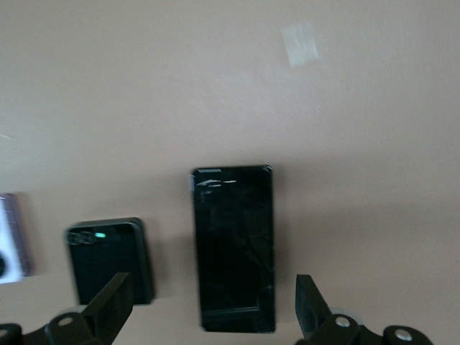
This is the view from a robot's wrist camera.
Left or right: which way must the jaws travel to line up with the long black phone @ (233, 247)?
Answer: Right
